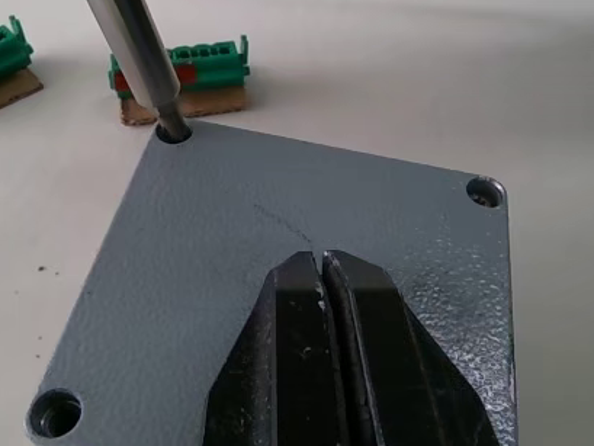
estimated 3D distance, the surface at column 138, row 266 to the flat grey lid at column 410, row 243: 0.051 m
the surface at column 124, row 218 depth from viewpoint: 0.108 m
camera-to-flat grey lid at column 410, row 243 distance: 0.111 m
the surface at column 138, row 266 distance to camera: 0.102 m
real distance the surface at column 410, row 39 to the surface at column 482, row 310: 0.161 m
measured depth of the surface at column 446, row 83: 0.223 m
